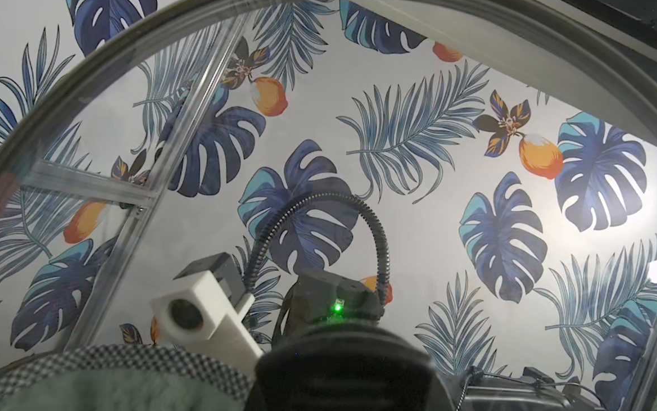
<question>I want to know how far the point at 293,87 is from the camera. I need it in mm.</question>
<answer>The point at 293,87 sits 799 mm from the camera.</answer>
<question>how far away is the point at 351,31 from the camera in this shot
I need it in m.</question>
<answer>Measured from the camera, the point at 351,31 is 0.800 m away.</answer>
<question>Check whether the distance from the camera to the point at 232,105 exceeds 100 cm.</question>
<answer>No.</answer>
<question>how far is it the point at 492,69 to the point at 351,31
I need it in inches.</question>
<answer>As the crow flies, the point at 492,69 to the point at 351,31 is 11.7 in.</answer>
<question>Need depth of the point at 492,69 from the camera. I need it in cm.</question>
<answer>From the lens, the point at 492,69 is about 74.7 cm away.</answer>
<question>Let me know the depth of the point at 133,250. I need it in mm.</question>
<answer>From where the picture was taken, the point at 133,250 is about 782 mm away.</answer>
